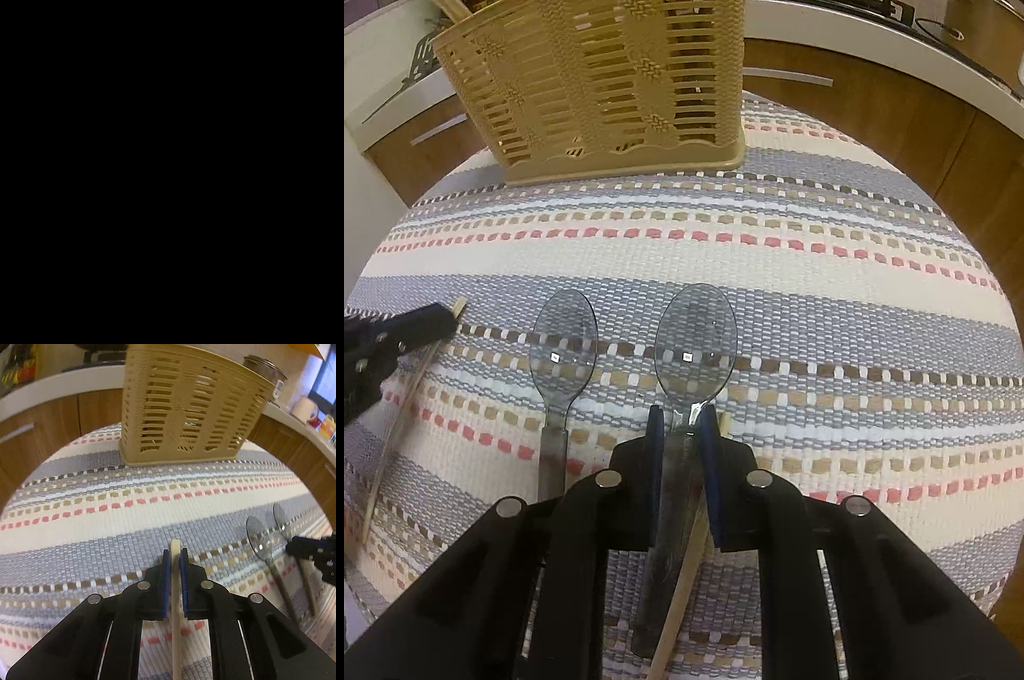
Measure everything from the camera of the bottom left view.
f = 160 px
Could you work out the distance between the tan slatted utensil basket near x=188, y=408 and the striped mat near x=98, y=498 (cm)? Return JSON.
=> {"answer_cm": 13.2}
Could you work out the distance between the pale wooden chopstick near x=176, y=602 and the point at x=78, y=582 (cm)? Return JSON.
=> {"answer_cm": 8.1}
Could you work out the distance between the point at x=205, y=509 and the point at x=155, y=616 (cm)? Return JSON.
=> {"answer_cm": 12.6}
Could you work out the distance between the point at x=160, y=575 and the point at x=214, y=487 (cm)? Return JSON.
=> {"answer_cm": 13.5}
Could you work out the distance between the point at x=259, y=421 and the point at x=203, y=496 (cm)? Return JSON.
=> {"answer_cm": 50.8}
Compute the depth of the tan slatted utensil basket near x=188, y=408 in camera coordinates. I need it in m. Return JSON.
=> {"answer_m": 0.139}
